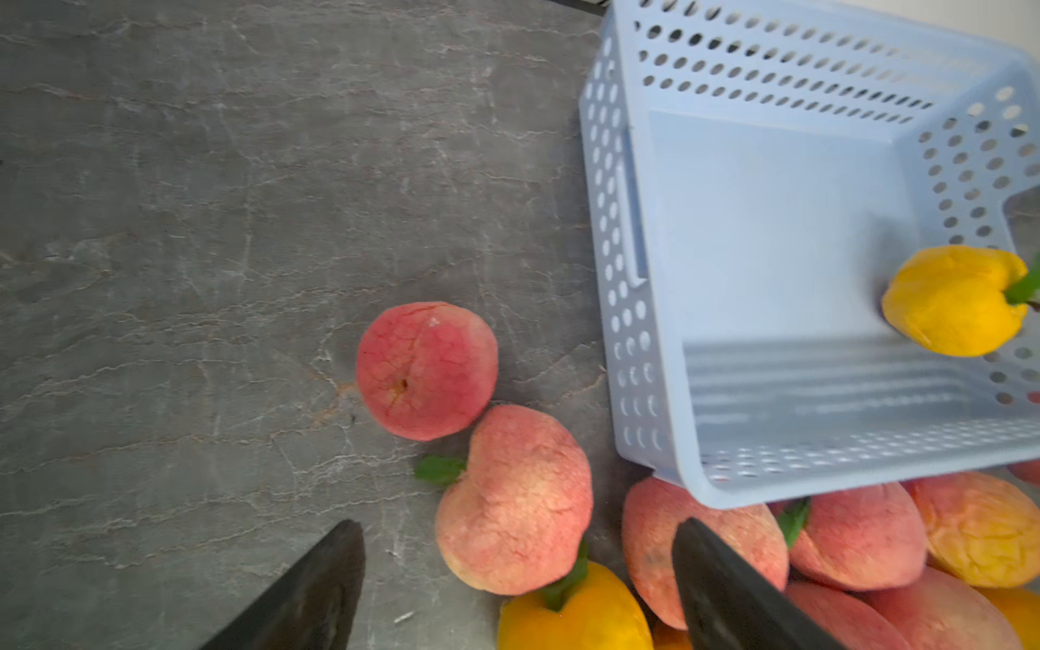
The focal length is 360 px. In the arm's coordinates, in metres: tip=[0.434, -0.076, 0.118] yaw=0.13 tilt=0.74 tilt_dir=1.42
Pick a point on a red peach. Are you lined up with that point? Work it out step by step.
Red peach: at (428, 348)
Spot straight below the gripper: (484, 494)
Gap right in the image ≈ -0.025 m
Gap up in the image ≈ 0.055 m
Image right, in the arm's axes = (cos(yaw), sin(yaw)) = (cos(0.13), sin(0.13)) = (0.992, 0.130)
Image up, in the arm's axes = (-sin(yaw), cos(yaw)) = (-0.130, 0.992)
Move = gap right × image right + gap up × image up = -0.025 × (0.992, 0.130) + 0.055 × (-0.130, 0.992) = (-0.032, 0.051) m
Target = tip + move = (0.434, -0.076) + (-0.032, 0.051) = (0.402, -0.025) m
Distance to move = √((-0.032)² + 0.051²) = 0.060 m
Lined up (within 0.02 m)? 0.060 ≥ 0.02, so no
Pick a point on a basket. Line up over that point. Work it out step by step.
Basket: at (807, 141)
Spot straight below the gripper: (484, 494)
Gap right in the image ≈ 0.274 m
Gap up in the image ≈ 0.238 m
Image right, in the arm's axes = (cos(yaw), sin(yaw)) = (cos(0.13), sin(0.13)) = (0.992, 0.130)
Image up, in the arm's axes = (-sin(yaw), cos(yaw)) = (-0.130, 0.992)
Move = gap right × image right + gap up × image up = 0.274 × (0.992, 0.130) + 0.238 × (-0.130, 0.992) = (0.241, 0.272) m
Target = tip + move = (0.434, -0.076) + (0.241, 0.272) = (0.675, 0.196) m
Distance to move = √(0.241² + 0.272²) = 0.363 m
Lined up already (within 0.02 m)? 0.363 ≥ 0.02, so no
